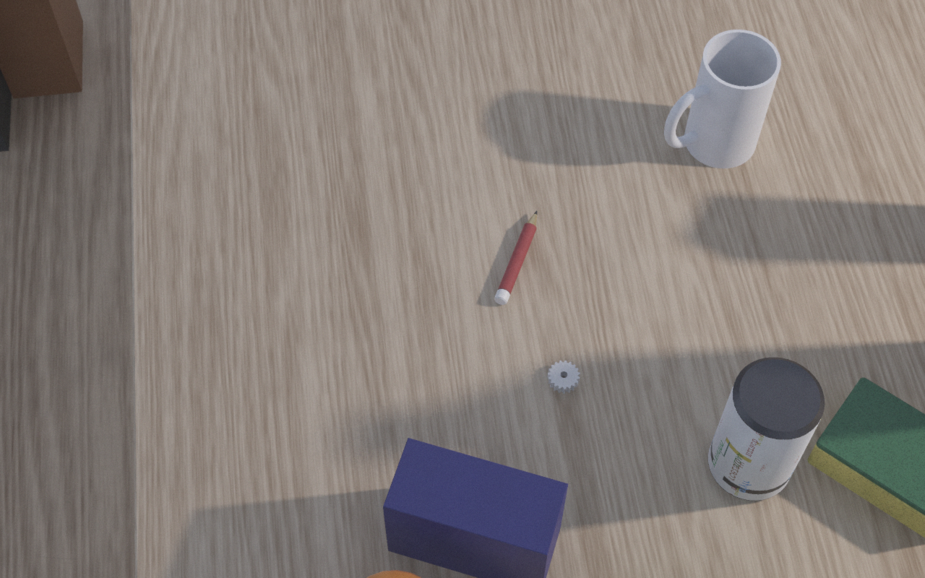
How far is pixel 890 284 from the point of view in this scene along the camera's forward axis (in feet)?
3.890

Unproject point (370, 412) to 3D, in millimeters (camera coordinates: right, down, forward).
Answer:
(-75, 100, 1121)

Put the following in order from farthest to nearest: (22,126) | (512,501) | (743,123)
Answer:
(22,126), (743,123), (512,501)

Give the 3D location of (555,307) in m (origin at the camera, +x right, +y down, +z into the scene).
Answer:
(0.079, 0.016, 1.173)

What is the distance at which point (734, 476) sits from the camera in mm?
1055

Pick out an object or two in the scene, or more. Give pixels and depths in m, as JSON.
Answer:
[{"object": "marker", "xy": [516, 261], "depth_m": 1.183}, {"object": "can", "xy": [765, 428], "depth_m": 0.981}]

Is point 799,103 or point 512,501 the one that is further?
point 799,103

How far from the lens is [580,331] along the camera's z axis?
3.808 feet

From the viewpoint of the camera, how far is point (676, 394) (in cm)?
113.1

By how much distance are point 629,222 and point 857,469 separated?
0.297m

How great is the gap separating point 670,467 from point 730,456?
0.234ft

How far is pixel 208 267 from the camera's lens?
3.909 feet

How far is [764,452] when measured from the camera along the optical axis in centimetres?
100.4

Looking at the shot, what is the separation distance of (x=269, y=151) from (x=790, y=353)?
493 millimetres

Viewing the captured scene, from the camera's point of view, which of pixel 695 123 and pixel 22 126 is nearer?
pixel 695 123

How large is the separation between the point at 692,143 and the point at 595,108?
103 millimetres

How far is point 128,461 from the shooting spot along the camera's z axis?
1.863 metres

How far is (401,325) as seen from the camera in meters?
1.163
